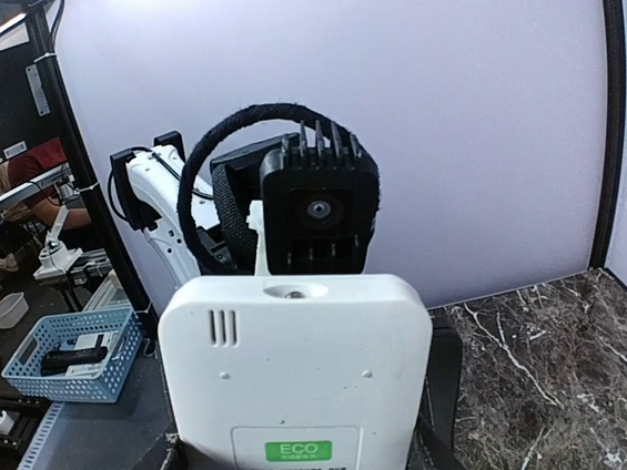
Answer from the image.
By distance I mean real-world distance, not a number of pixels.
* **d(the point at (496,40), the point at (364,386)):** 65 cm
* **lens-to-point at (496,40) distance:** 53 cm
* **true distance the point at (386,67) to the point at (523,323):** 50 cm
